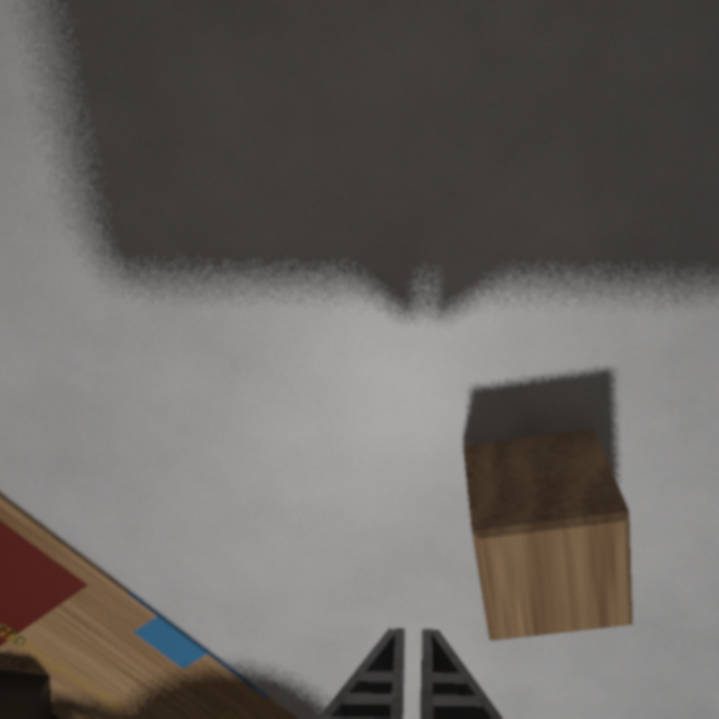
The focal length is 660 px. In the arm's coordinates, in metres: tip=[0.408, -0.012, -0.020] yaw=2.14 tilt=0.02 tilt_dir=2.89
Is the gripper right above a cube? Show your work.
Cube: pixel (549, 535)
Where the gripper would land: (414, 422)
Error right in the image: about 0.032 m
Error up in the image: about -0.006 m
Image right, in the arm's axes = (cos(yaw), sin(yaw)) = (cos(2.14), sin(2.14)) = (-0.539, 0.842)
Image up, in the arm's axes = (-sin(yaw), cos(yaw)) = (-0.842, -0.539)
Move = error right * image right + error up * image up = 0.032 * (-0.539, 0.842) + (-0.006) * (-0.842, -0.539) = (-0.012, 0.030) m
Target = tip + move = (0.408, -0.012) + (-0.012, 0.030) = (0.396, 0.018) m
Distance to move = sqrt((-0.012)^2 + 0.030^2) = 0.032 m
Lined up (within 0.02 m)? 0.032 >= 0.02, so no
